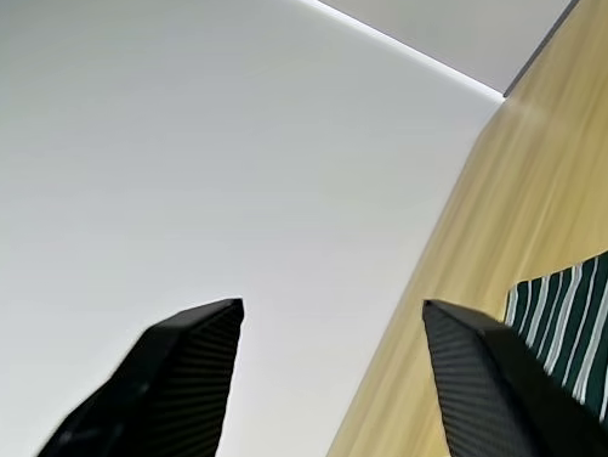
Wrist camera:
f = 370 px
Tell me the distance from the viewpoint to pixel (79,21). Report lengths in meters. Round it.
That's 0.82 meters.
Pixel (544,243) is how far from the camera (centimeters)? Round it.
33 centimeters from the camera.
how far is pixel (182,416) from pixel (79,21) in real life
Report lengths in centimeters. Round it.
I'd say 97 centimeters.
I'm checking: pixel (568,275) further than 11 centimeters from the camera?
yes
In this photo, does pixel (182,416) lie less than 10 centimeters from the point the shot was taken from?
yes
